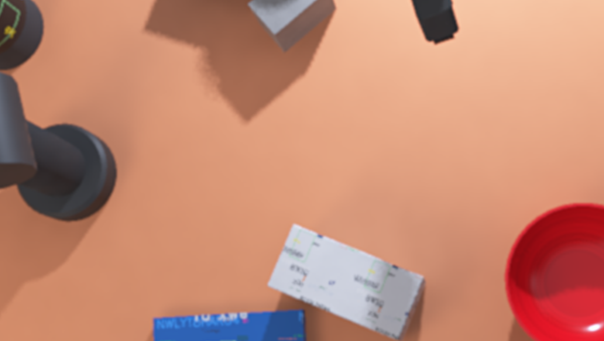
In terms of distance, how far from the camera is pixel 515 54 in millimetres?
880

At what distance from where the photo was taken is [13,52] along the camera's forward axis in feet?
3.073

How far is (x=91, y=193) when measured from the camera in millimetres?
886

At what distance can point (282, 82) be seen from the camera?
2.997 feet

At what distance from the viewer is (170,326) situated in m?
0.866

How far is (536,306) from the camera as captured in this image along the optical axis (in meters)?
0.819

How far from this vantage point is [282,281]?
80.1 cm

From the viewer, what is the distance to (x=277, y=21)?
2.857 ft

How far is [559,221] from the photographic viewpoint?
32.19 inches
